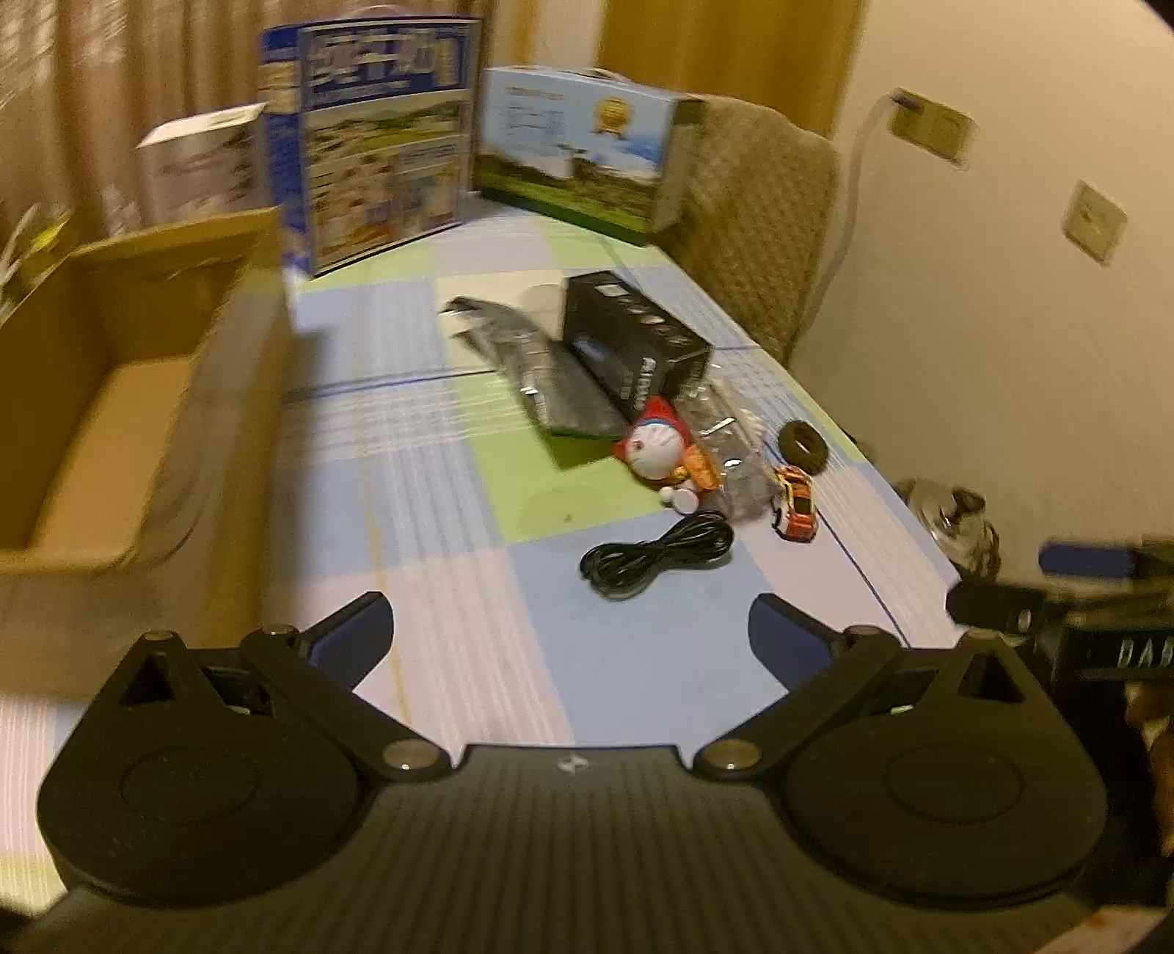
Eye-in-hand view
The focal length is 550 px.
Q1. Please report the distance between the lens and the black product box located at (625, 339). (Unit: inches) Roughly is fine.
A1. 15

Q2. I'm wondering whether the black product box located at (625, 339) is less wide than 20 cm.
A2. yes

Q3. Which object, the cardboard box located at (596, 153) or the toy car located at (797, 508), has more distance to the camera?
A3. cardboard box

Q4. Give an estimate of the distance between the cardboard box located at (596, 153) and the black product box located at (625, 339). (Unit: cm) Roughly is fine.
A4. 38

